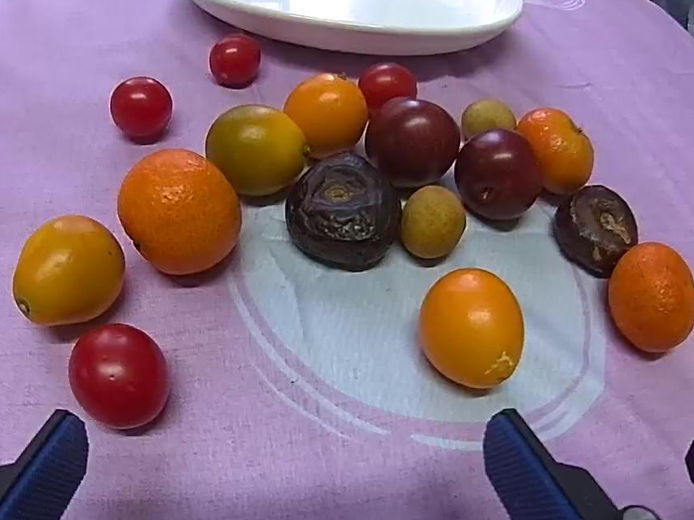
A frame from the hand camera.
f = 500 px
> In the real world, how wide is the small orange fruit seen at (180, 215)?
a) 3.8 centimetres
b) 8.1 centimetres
a) 3.8 centimetres
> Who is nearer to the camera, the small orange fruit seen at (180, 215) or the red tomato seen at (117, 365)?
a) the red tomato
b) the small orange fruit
a) the red tomato
